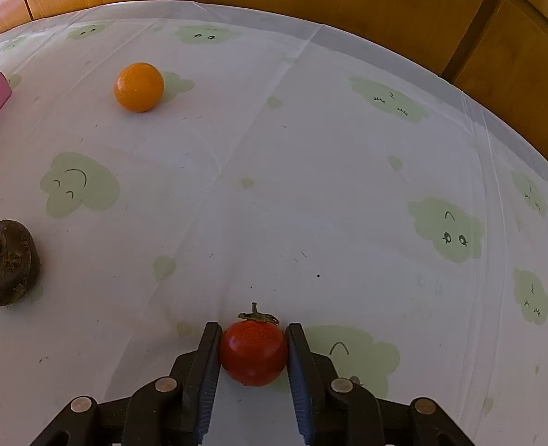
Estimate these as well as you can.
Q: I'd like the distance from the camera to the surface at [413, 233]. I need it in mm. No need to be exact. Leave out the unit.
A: 154
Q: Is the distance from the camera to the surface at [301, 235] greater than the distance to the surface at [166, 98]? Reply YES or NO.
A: NO
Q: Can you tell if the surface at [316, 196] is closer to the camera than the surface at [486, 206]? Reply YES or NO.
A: YES
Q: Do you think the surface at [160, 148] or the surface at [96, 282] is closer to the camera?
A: surface at [96, 282]
